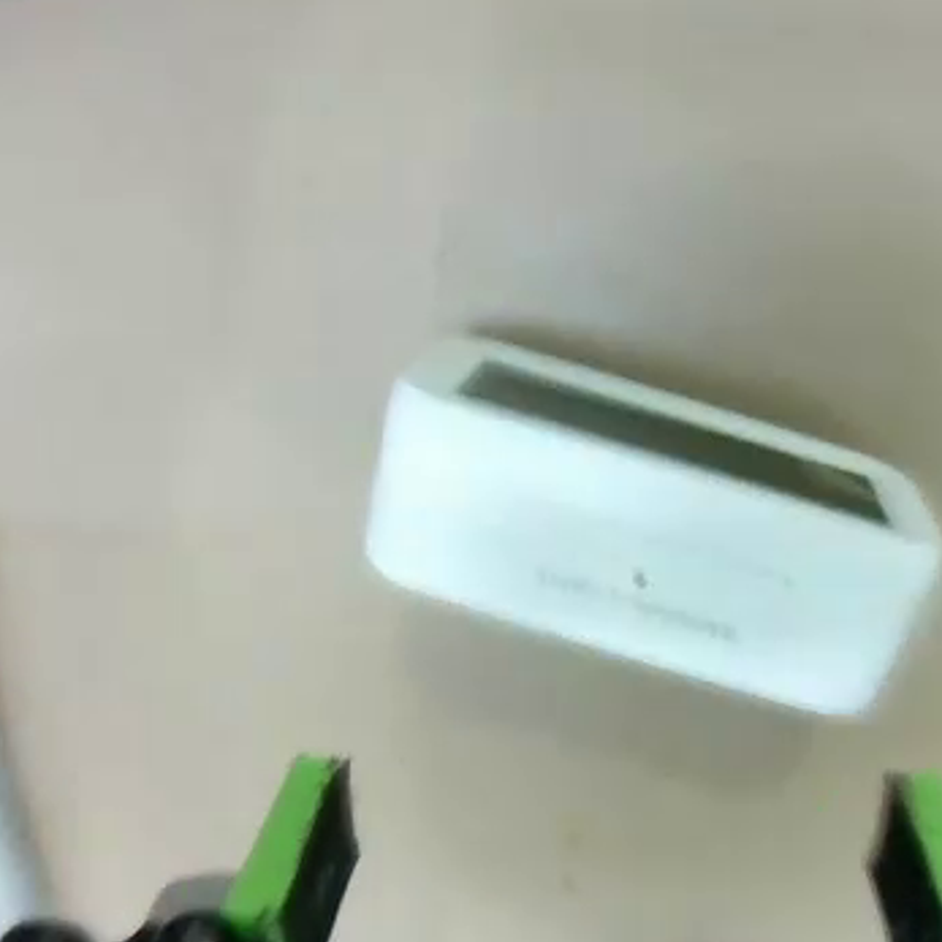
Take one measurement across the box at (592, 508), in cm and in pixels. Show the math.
Actual size ≈ 13.2 cm
Edges: (381, 444), (923, 610)
Size in the image = √((923 - 381)² + (610 - 444)²) = 567 px
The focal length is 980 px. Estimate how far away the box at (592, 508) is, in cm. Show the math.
Distance = focal length × actual size / size in the image = 980 × 13.2 / 567 = 22.8 cm
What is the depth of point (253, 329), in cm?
28.6
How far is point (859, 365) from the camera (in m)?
0.266
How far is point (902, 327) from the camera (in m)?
0.261
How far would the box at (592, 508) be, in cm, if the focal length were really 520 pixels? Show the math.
Distance = focal length × actual size / size in the image = 520 × 13.2 / 567 = 12.1 cm
